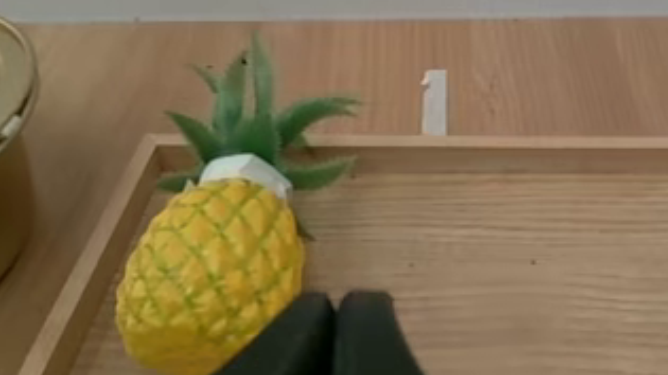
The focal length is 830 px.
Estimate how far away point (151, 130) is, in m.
0.415
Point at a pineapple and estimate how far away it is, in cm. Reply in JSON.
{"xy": [213, 268], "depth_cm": 24.8}
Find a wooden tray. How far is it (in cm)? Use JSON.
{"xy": [601, 310], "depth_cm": 30.2}
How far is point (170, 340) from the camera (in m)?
0.247
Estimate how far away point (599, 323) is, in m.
0.298
